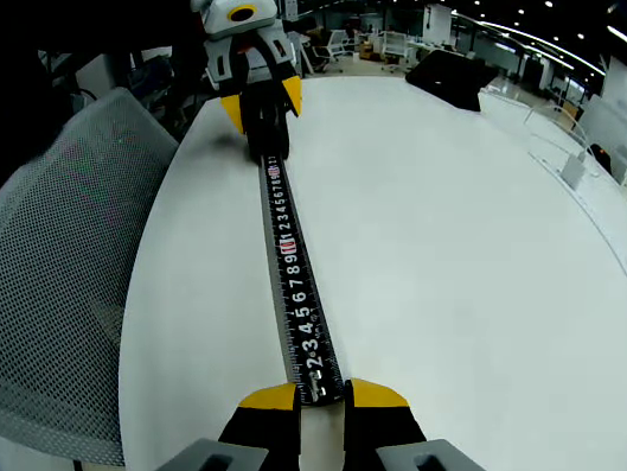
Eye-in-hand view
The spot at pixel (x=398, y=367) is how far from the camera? 123 millimeters
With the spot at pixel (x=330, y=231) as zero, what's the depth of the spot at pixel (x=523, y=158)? 102 millimeters
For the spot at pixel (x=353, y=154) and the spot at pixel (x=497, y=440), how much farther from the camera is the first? 193 millimeters
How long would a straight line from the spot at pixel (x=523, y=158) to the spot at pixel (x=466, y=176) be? 189 millimeters
